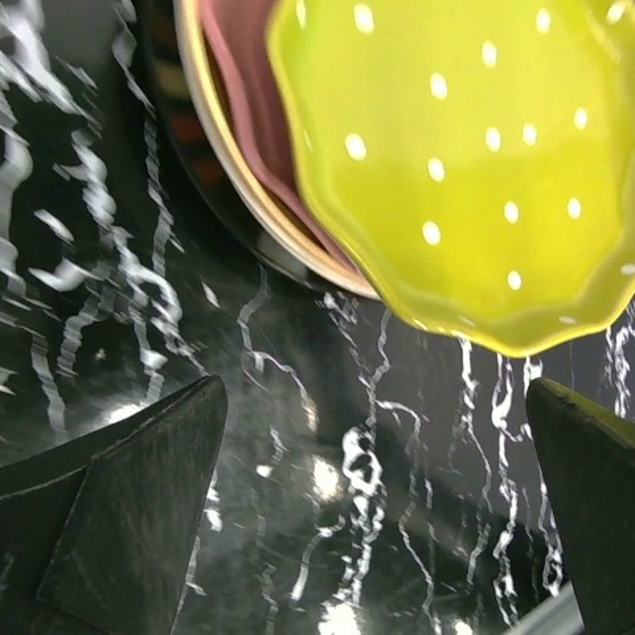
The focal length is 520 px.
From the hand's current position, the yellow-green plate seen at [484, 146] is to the right.
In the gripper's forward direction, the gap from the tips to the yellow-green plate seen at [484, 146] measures 11.0 cm.
